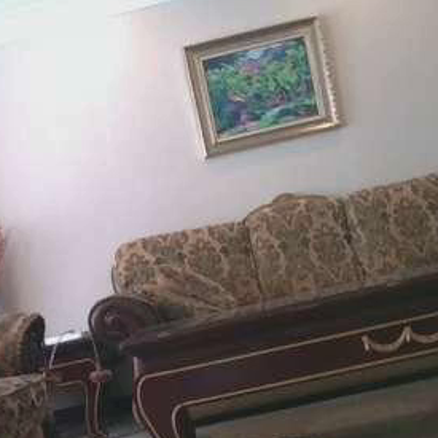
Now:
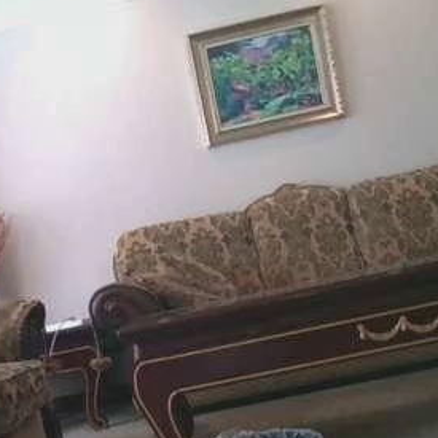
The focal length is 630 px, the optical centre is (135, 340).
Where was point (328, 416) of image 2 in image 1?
[333, 428]
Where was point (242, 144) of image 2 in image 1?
[239, 155]
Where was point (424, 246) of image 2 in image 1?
[422, 255]
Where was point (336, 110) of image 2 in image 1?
[332, 120]
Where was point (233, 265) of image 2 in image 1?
[232, 275]
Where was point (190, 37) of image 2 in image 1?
[186, 49]
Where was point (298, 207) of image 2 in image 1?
[296, 217]
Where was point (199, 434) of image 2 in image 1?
out of view
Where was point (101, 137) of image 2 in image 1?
[97, 149]
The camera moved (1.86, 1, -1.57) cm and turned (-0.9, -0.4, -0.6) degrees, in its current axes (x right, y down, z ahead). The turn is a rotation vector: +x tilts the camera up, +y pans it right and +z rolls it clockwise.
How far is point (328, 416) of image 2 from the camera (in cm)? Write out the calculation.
Match in image 1: (333, 428)
Lens distortion: small
Without the rotation = (333, 428) rotated by (0.9, 0.4, 0.6) degrees = (337, 420)
Shift in x = 337 − 328 = 9 px, too small to triangulate
Depth by eye ≈ 233.3 cm
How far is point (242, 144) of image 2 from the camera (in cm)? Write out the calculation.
Match in image 1: (239, 155)
Lens distortion: small
Without the rotation = (239, 155) rotated by (0.9, 0.4, 0.6) degrees = (246, 145)
Shift in x = 246 − 242 = 4 px, too small to triangulate
Depth by eye ≈ 364.2 cm
